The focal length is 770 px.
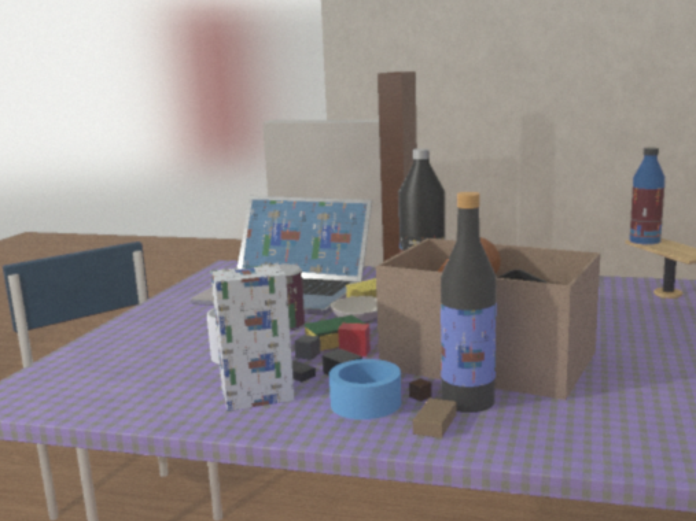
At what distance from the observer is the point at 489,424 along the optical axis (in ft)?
3.345

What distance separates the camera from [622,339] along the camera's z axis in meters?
1.295

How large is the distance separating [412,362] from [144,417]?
0.398m

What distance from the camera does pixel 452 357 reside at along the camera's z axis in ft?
3.430

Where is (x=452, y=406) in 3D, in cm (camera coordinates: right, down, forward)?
(14.1, 19.8, 103.1)

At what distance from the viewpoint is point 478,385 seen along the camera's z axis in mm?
1046

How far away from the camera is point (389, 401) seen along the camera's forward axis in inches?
41.70

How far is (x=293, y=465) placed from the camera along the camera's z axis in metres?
0.988

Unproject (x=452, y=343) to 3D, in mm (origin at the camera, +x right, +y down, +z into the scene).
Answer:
(142, 113, 1040)

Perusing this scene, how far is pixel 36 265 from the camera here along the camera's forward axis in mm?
2394

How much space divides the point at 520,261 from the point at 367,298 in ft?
1.155

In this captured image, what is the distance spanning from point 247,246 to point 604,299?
79.8 cm

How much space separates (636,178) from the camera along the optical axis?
1.514m

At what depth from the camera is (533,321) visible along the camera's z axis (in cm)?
107.3

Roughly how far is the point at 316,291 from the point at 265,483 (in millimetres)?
1314

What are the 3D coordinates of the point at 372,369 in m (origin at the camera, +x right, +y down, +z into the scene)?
(0.037, 0.160, 1.128)

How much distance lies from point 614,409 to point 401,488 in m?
1.671
